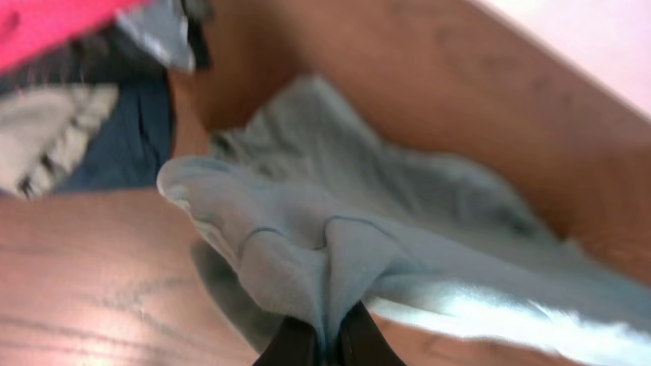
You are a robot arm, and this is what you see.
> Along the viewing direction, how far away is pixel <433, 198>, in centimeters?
Approximately 50.1 centimeters.
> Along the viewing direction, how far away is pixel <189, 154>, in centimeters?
Approximately 37.3 centimeters.
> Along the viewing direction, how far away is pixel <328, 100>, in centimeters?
Approximately 44.3 centimeters.
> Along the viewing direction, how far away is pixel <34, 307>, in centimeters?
Approximately 30.9 centimeters.
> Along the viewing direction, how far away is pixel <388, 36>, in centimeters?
Approximately 49.6 centimeters.
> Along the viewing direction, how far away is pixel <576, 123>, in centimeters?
Approximately 67.5 centimeters.
